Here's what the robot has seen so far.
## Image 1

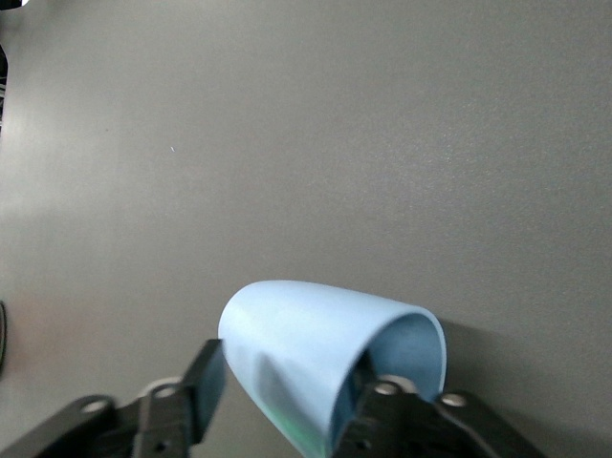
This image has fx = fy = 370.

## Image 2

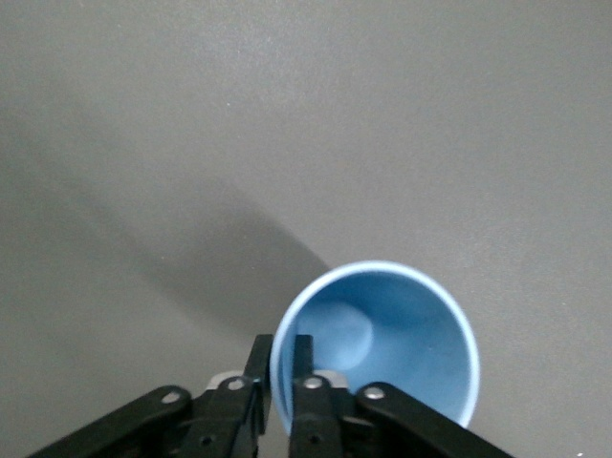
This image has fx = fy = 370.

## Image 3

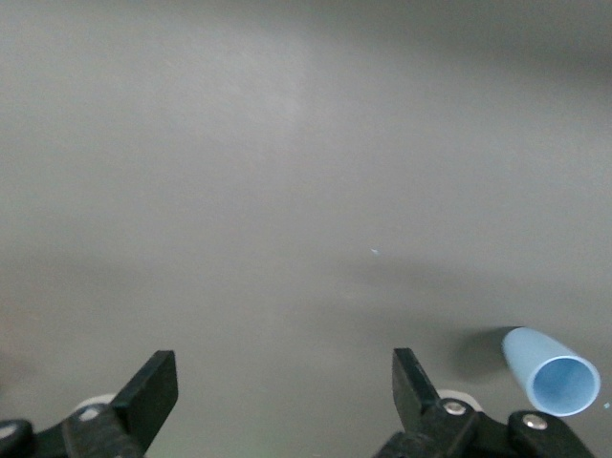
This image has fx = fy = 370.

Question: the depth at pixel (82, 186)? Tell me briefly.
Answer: Around 0.545 meters.

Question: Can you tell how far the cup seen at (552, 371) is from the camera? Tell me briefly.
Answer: 0.501 meters, roughly.

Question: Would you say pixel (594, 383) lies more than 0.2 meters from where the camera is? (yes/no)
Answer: yes

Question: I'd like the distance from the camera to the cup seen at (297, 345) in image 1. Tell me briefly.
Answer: Depth: 0.146 meters.

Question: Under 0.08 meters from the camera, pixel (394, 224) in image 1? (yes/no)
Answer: no

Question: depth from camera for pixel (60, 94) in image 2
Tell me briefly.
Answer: 0.228 meters.

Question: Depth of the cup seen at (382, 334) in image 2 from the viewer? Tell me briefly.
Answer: I'd say 0.219 meters.

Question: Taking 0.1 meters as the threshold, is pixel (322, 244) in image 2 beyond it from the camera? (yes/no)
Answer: yes

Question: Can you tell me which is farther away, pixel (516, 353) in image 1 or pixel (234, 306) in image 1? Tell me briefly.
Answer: Pixel (234, 306) in image 1 is deeper.

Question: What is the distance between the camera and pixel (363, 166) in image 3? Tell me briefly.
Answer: Roughly 0.506 meters from the viewpoint.

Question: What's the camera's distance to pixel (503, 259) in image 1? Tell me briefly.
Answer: Around 0.169 meters.

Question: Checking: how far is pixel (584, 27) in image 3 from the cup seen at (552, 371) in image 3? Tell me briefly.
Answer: Around 0.446 meters.

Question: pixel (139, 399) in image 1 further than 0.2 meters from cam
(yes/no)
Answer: no

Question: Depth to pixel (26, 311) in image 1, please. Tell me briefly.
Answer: Depth: 0.671 meters.

